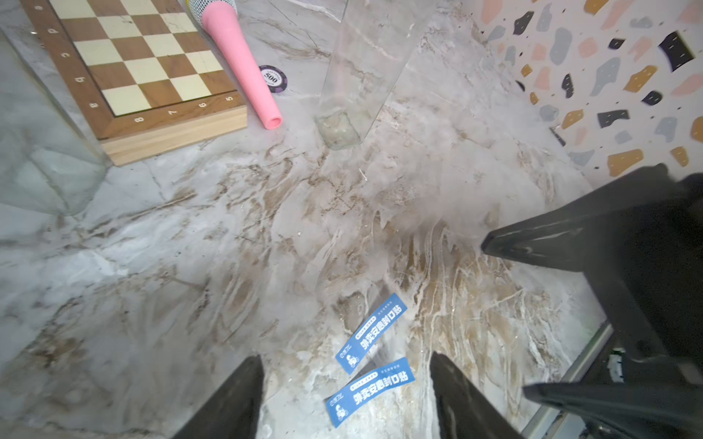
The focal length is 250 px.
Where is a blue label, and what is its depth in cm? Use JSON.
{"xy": [389, 377], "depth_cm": 21.4}
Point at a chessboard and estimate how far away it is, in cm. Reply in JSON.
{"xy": [157, 96], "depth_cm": 21.4}
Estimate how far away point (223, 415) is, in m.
0.067
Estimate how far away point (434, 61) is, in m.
0.459
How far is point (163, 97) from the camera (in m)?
0.216
